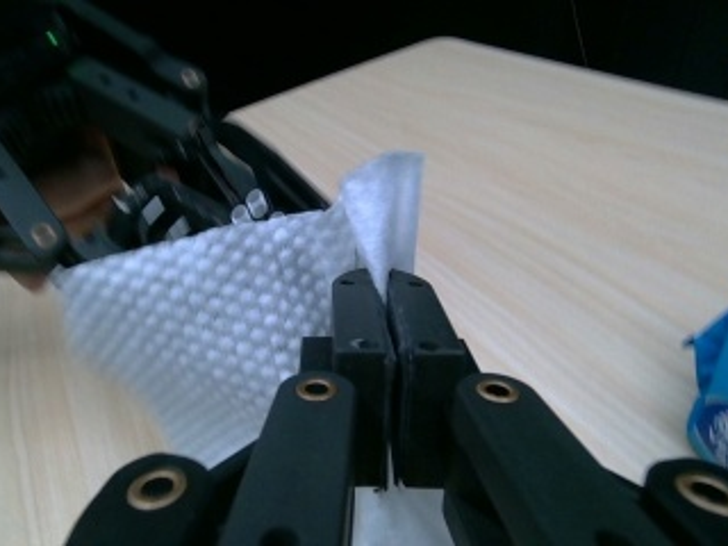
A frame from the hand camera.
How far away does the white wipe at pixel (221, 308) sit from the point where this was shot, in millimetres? Roughly 108 millimetres.
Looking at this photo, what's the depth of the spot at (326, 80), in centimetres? 54.5 centimetres or so.
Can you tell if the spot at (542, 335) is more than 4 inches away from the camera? yes
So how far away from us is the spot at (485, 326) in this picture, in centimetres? The camera is 25.2 centimetres from the spot at (485, 326).
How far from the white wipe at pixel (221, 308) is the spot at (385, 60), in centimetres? Approximately 53.1 centimetres.
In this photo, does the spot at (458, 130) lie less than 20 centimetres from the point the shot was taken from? no
